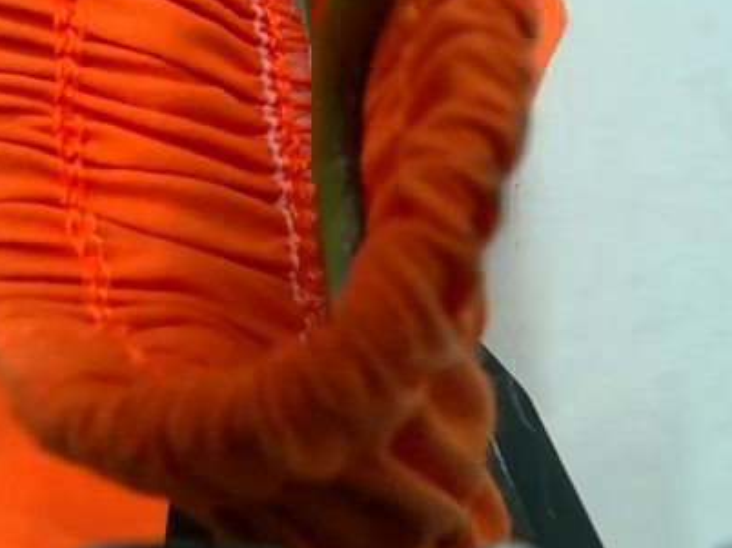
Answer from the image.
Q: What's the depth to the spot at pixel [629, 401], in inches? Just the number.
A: 6.6
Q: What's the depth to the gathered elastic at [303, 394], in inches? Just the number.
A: 3.2
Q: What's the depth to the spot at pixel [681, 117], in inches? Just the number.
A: 7.1
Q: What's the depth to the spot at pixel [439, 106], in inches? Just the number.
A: 3.8
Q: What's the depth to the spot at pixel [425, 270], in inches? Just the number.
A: 3.5
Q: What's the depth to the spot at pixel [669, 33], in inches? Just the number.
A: 7.2
